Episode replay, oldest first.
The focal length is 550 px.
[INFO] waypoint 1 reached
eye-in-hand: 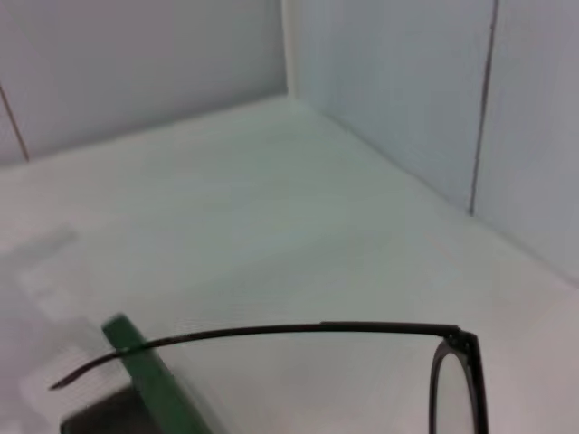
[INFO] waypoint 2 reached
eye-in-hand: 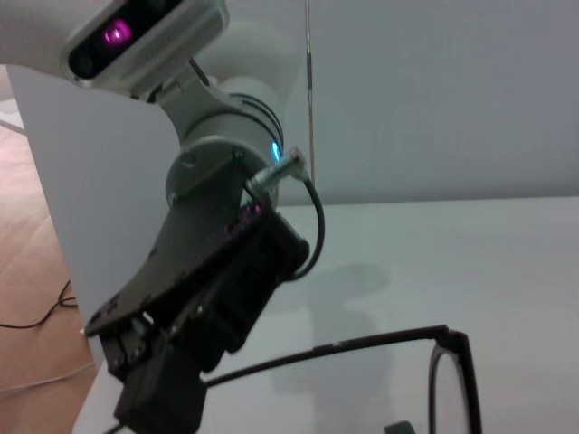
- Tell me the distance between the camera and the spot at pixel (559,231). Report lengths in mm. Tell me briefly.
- It's about 702 mm away.
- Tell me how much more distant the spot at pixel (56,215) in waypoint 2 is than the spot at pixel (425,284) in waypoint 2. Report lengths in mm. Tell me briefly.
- 185 mm behind.
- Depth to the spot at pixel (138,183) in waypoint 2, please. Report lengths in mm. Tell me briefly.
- That's 756 mm.
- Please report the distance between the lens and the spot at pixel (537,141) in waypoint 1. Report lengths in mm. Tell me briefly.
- Maybe 444 mm.
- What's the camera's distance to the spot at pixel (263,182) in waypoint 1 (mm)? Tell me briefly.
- 651 mm, roughly.
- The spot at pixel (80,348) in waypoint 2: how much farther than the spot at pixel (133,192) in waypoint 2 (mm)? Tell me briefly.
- About 758 mm further away.
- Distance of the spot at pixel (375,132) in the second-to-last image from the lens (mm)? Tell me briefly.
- Its depth is about 688 mm.
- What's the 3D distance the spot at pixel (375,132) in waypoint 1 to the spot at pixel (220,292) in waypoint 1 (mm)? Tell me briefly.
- Close to 308 mm.
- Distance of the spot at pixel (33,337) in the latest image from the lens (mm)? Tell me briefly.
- It's about 1568 mm away.
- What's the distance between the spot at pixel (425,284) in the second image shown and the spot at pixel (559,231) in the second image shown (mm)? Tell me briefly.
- roughly 221 mm
